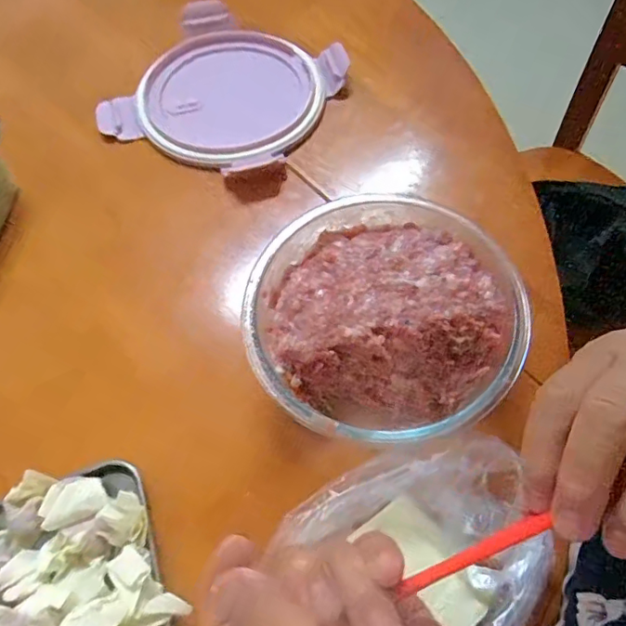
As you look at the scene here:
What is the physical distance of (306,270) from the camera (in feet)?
1.136

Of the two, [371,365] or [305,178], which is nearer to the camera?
[371,365]

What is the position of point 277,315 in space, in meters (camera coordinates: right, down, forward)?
(-0.020, 0.001, 0.335)

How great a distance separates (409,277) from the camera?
12.90 inches

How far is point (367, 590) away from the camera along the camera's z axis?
202 mm

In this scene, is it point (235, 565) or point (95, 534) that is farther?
point (95, 534)

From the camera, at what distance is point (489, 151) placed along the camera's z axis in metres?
0.444

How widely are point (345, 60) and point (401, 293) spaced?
0.897 ft

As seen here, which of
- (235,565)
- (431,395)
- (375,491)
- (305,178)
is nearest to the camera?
(235,565)

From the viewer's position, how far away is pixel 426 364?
32.2 centimetres

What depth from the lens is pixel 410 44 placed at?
500mm

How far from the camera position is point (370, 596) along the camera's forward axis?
0.659 feet

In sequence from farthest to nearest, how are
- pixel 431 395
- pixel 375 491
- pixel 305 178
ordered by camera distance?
pixel 305 178 > pixel 431 395 > pixel 375 491

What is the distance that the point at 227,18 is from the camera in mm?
526

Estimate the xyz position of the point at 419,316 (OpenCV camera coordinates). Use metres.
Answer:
(0.066, 0.002, 0.313)

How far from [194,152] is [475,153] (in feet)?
0.781

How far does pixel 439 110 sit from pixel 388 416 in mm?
281

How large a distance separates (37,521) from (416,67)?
0.460 metres

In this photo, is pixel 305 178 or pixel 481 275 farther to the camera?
pixel 305 178

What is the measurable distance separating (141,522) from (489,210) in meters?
0.329

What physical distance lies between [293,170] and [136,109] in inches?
5.98

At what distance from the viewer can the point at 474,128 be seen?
449 mm

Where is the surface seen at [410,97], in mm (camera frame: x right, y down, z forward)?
(91, -197, 473)
